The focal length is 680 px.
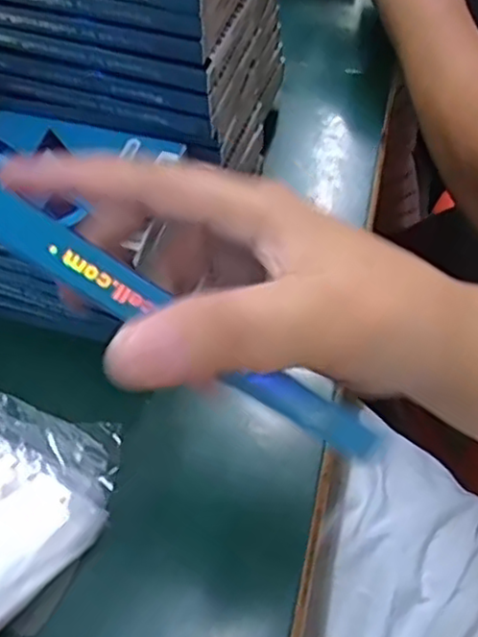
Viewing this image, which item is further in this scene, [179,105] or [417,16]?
[417,16]

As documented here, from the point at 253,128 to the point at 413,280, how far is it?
8.87 inches

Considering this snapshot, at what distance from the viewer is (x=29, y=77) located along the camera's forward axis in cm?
34.0

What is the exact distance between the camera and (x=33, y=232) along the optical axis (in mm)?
168

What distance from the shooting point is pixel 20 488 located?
0.338 metres

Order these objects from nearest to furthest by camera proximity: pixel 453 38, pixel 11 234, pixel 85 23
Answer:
pixel 11 234
pixel 85 23
pixel 453 38

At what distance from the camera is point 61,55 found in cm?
32.2

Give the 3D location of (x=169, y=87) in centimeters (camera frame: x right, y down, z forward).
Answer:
(-3.3, -10.9, 31.5)

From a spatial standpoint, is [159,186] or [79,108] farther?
[79,108]

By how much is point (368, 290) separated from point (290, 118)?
0.460 m

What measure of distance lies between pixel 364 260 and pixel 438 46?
29.5 centimetres

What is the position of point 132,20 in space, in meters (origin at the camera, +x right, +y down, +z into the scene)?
(-0.046, -0.131, 0.293)

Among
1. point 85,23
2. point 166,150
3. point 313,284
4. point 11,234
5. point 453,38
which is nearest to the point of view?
point 11,234

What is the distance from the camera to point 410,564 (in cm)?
43.9

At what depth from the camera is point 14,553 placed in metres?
0.328

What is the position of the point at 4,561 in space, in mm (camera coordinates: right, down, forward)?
(-106, 109, 326)

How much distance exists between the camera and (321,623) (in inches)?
17.54

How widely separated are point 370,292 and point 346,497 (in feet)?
0.998

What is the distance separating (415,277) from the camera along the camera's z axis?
205 mm

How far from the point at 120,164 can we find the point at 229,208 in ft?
0.120

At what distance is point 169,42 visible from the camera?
0.296 m

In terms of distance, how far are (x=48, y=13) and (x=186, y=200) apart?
157 millimetres

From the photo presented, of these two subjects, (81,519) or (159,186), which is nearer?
(159,186)
